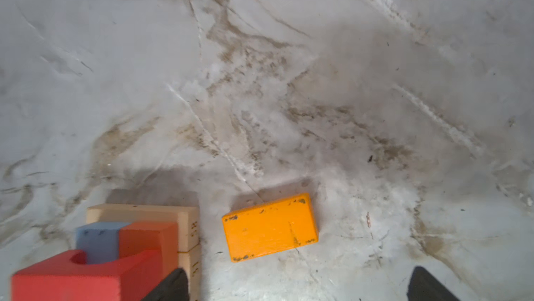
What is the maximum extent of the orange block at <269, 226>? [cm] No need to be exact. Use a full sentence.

Physically, the orange block at <269, 226> is about 6 centimeters in length.

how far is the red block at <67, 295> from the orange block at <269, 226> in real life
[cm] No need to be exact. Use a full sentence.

The estimated distance from the red block at <67, 295> to the orange block at <269, 226> is 10 centimeters.

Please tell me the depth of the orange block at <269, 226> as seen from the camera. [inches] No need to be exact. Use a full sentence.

The orange block at <269, 226> is at a depth of 6 inches.

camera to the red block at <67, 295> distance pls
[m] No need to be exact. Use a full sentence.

Relative to the camera, the red block at <67, 295> sits at a depth of 0.11 meters.

